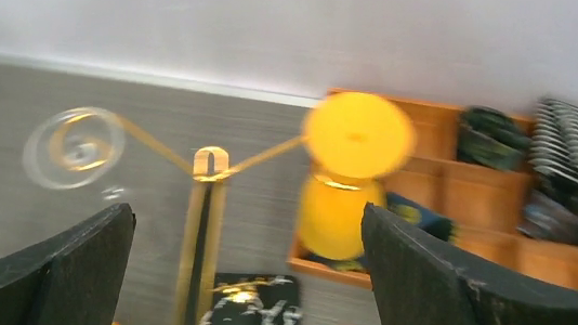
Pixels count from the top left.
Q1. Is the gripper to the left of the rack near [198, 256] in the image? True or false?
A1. False.

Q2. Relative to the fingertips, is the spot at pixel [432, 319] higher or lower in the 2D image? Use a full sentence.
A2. In the 2D image, the spot at pixel [432, 319] appears lower than the fingertips.

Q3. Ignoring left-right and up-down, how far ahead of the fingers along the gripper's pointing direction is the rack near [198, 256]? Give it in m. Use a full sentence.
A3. Counting only the direction the gripper points, the rack near [198, 256] is ahead of the jaw tips by 0.053 metres.

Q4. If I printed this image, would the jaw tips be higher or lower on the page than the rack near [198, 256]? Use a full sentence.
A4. The jaw tips are higher in the image.

